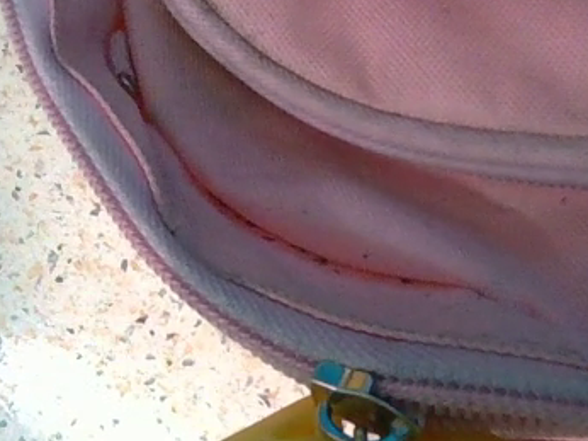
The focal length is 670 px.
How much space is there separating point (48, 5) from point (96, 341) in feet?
0.340

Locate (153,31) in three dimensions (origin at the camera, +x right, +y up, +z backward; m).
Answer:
(-0.023, 0.031, -0.110)

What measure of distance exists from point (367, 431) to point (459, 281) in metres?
0.026

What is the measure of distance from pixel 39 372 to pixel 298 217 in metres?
0.120

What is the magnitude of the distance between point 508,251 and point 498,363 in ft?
0.060

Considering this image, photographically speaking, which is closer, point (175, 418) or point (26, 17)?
point (26, 17)

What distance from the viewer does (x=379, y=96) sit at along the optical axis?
0.093 meters

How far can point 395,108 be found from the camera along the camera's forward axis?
93mm

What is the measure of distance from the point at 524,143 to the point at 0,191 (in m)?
0.155

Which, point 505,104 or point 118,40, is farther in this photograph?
point 118,40

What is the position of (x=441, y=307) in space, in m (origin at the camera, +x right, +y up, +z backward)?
(0.020, -0.012, -0.090)

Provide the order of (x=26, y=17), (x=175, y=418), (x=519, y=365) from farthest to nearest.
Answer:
(x=175, y=418), (x=26, y=17), (x=519, y=365)

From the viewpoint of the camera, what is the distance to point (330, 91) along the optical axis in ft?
0.315

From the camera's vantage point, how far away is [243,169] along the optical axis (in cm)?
10.4

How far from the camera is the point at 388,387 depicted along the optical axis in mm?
79

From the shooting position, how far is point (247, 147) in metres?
0.105

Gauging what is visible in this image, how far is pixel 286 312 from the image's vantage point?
90mm

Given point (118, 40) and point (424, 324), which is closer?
point (424, 324)

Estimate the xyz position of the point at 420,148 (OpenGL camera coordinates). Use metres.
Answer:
(0.018, 0.010, -0.091)

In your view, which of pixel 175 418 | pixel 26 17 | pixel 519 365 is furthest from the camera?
pixel 175 418

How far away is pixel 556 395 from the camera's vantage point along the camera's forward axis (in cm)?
7.7

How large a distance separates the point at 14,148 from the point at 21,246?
0.090ft

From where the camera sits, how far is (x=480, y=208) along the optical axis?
0.310 ft
